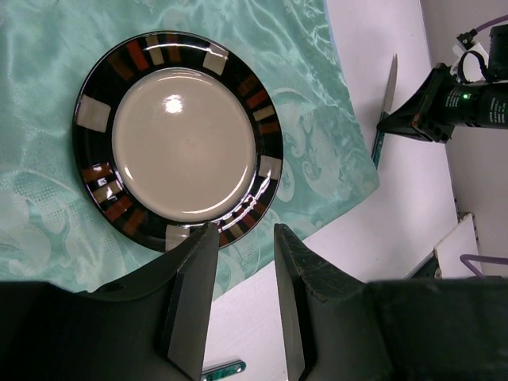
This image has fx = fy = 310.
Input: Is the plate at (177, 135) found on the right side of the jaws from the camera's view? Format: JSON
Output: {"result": false}
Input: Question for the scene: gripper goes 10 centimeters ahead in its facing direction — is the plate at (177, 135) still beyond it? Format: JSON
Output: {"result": true}
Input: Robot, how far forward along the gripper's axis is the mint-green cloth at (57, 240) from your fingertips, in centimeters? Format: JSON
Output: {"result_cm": 5.3}
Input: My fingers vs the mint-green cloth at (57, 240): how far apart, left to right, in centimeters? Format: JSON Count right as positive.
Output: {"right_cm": -16.2}
